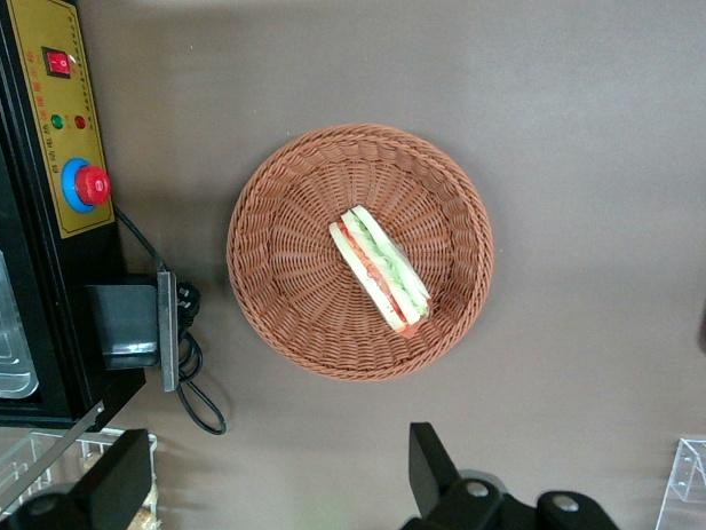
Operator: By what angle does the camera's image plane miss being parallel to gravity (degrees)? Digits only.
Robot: 73
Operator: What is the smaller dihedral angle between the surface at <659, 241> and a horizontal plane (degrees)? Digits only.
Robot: 0
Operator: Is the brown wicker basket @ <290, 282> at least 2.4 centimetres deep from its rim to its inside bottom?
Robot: yes
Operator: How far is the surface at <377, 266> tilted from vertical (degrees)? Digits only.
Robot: 47
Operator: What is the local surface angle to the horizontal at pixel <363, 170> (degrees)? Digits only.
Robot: 5
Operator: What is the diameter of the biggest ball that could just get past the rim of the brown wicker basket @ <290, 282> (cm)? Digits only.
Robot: 27.2
